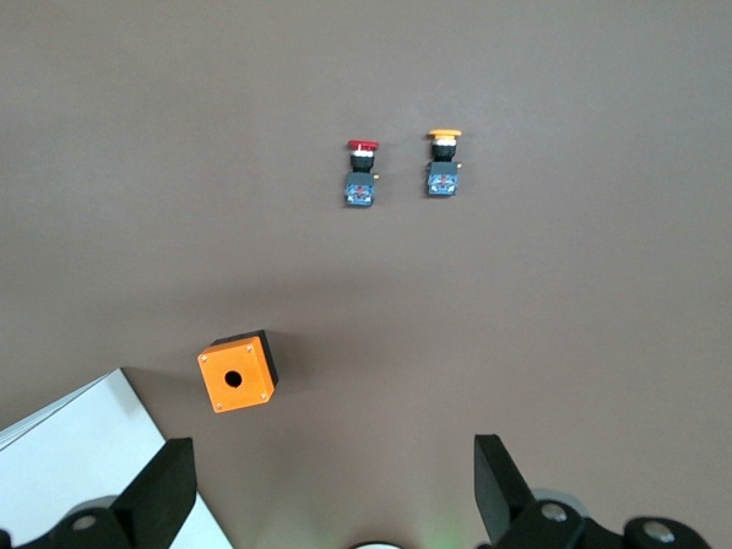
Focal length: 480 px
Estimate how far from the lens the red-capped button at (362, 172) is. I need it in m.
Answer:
0.580 m.
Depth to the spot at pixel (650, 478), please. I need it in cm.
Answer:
65.8 cm.
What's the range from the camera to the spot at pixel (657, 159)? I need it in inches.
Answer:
22.8 in.
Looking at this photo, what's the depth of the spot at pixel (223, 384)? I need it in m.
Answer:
0.587 m.
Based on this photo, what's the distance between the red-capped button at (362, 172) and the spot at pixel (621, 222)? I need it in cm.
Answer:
33.2 cm.
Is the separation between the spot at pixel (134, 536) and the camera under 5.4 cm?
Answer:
No.
